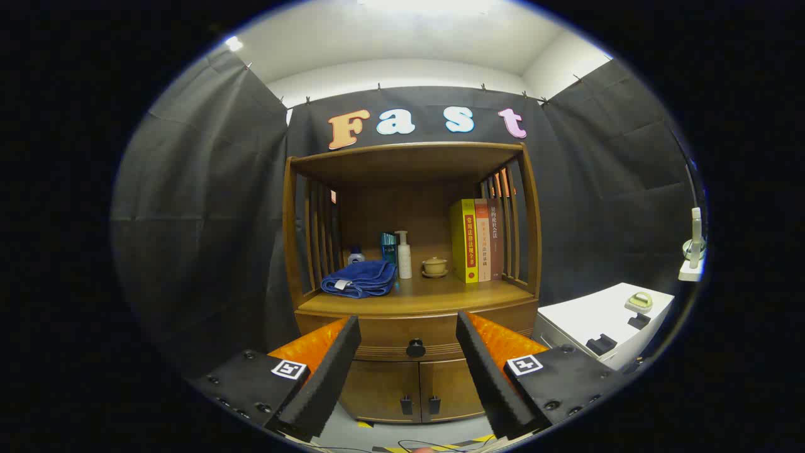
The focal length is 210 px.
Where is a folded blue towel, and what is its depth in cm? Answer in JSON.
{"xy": [360, 279], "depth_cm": 52.7}
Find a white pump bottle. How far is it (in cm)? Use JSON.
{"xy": [404, 255], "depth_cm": 72.8}
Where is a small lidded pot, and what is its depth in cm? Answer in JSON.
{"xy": [434, 266], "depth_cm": 69.1}
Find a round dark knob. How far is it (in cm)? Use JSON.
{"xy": [416, 347], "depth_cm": 34.7}
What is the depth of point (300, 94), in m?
1.155
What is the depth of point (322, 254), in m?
0.606
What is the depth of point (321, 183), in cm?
60.9
